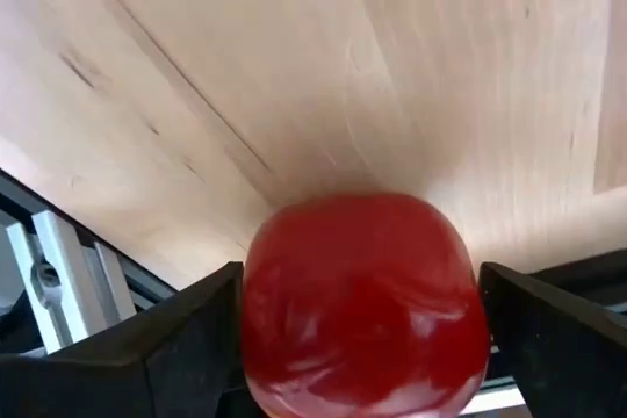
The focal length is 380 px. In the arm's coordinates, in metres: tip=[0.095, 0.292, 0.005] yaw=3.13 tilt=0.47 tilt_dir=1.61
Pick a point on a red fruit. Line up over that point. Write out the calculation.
Red fruit: pixel (359, 307)
Spot straight below the gripper: (369, 275)
Error right in the image ≈ -0.005 m
Error up in the image ≈ 0.017 m (measured parallel to the ground, though from here the point appears below the landing spot)
Image right, in the arm's axes = (cos(yaw), sin(yaw)) = (cos(3.13), sin(3.13)) = (-1.000, 0.012)
Image up, in the arm's axes = (-sin(yaw), cos(yaw)) = (-0.012, -1.000)
Move = error right · image right + error up · image up = -0.005 · (-1.000, 0.012) + 0.017 · (-0.012, -1.000) = (0.005, -0.017) m
Goal = tip + move = (0.095, 0.292) + (0.005, -0.017) = (0.100, 0.275) m
Distance to move = √(0.005² + (-0.017)²) = 0.018 m
Lined up before moving (within 0.02 m)? 0.018 < 0.02, so yes
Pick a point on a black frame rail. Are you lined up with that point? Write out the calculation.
Black frame rail: pixel (620, 269)
Spot straight below the gripper: (369, 275)
Error right in the image ≈ 0.093 m
Error up in the image ≈ -0.021 m
Image right, in the arm's axes = (cos(yaw), sin(yaw)) = (cos(3.13), sin(3.13)) = (-1.000, 0.012)
Image up, in the arm's axes = (-sin(yaw), cos(yaw)) = (-0.012, -1.000)
Move = error right · image right + error up · image up = 0.093 · (-1.000, 0.012) + (-0.021) · (-0.012, -1.000) = (-0.093, 0.022) m
Goal = tip + move = (0.095, 0.292) + (-0.093, 0.022) = (0.002, 0.314) m
Distance to move = √((-0.093)² + 0.022²) = 0.096 m
Lined up (within 0.02 m)? 0.096 ≥ 0.02, so no
